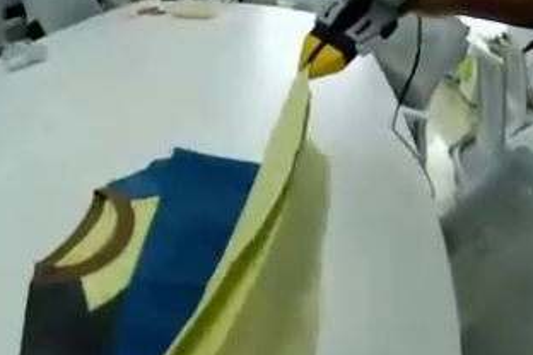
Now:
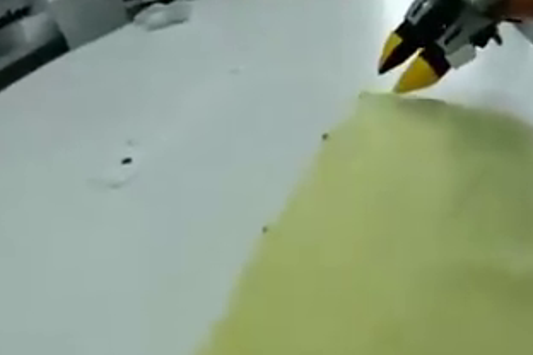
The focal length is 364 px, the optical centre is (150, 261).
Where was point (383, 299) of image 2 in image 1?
[97, 302]
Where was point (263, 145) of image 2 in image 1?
[55, 199]
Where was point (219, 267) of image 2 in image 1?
[10, 286]
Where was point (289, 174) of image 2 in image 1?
[64, 222]
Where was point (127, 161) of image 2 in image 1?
out of view
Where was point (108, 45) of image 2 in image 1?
out of view
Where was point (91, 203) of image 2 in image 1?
out of view
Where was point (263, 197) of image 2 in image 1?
[44, 239]
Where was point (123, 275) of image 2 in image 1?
out of view
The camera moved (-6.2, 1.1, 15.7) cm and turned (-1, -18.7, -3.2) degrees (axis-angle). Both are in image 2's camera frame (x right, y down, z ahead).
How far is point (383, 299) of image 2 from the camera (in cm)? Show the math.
In image 1: (97, 302)
Lens distortion: too large to triangulate
Depth ≈ 15.4 cm
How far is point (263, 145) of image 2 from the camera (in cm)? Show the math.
In image 1: (55, 199)
Lens distortion: too large to triangulate
Depth ≈ 27.9 cm
